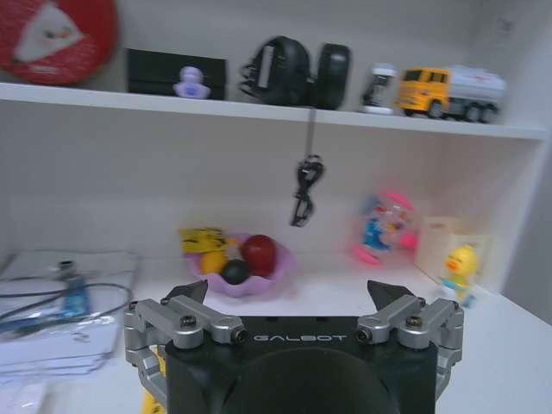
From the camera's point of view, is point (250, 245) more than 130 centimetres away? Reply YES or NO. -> NO.
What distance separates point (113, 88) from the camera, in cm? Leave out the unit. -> 61.0
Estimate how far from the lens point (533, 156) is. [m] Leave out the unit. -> 0.640
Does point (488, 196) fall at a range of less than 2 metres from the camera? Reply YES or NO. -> YES.
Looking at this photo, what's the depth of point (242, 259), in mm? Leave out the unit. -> 688
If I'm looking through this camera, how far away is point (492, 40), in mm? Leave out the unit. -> 723
